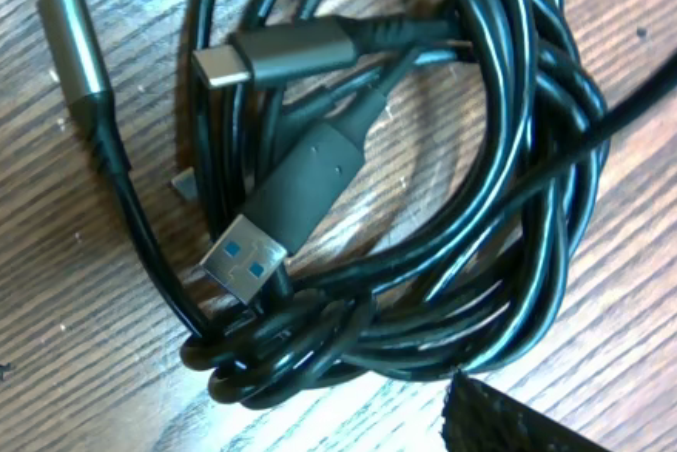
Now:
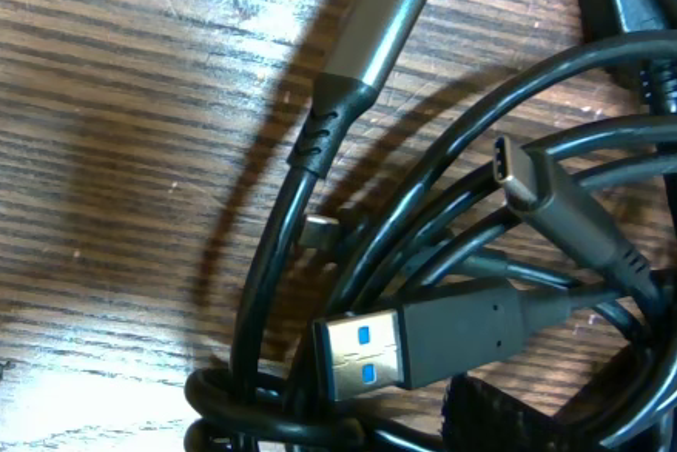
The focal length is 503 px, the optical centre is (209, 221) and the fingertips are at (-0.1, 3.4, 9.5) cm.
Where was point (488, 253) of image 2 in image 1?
[309, 98]
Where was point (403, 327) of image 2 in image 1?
[254, 220]
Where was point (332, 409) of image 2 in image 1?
[279, 295]
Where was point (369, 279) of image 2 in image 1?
[222, 197]
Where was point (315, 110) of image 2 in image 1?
[84, 131]
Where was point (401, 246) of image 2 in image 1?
[228, 156]
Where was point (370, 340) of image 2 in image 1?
[239, 246]
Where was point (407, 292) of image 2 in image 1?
[259, 177]
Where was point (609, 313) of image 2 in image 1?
[435, 58]
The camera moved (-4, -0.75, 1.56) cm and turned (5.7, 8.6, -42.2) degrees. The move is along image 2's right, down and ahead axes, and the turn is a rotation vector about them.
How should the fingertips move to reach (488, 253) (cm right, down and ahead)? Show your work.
In image 1: (309, 98)
Lens distortion: small
Corrected for the turn = (309, 98) rotated by (-5.7, -8.6, 42.2) degrees = (275, 217)
Parallax in x = 275 - 488 = -213 px
Pixels from centre = 275 - 209 = 66 px
Depth = (focal length * move right - pixels from centre * move ahead) / parallax = (503 * (-4) - 66 * 1.56) / (-213) = (-2012 - 102.96) / (-213) = -2114.96 / (-213) = 9.9 cm
Right of the camera = (x - centre x) * depth / focal length = (488 - 209) * 9.9 / 503 = 5.5 cm
Down from the camera = (y - centre y) * depth / focal length = (253 - 221) * 9.9 / 503 = 0.6 cm
From the fingertips = (right, down, depth) - fingertips = (5.5, 0.6, 9.9) - (-0.1, 3.4, 9.5) = (5.6, -2.8, 0.4) cm
Is that point where the fingertips would close? no
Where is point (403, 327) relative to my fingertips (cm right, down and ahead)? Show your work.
In image 1: (254, 220)
Lens distortion: small
Corrected for the turn = (254, 220) rotated by (-5.7, -8.6, 42.2) degrees = (156, 270)
Parallax in x = 156 - 403 = -247 px
Pixels from centre = 156 - 209 = -53 px
Depth = (focal length * move right - pixels from centre * move ahead) / parallax = (503 * (-4) - (-53) * 1.56) / (-247) = (-2012 - (-82.68)) / (-247) = -1929.32 / (-247) = 7.8 cm
Right of the camera = (x - centre x) * depth / focal length = (403 - 209) * 7.8 / 503 = 3.0 cm
Down from the camera = (y - centre y) * depth / focal length = (327 - 221) * 7.8 / 503 = 1.6 cm
From the fingertips = (right, down, depth) - fingertips = (3.0, 1.6, 7.8) - (-0.1, 3.4, 9.5) = (3.1, -1.8, -1.7) cm
Is that point where the fingertips would close? no
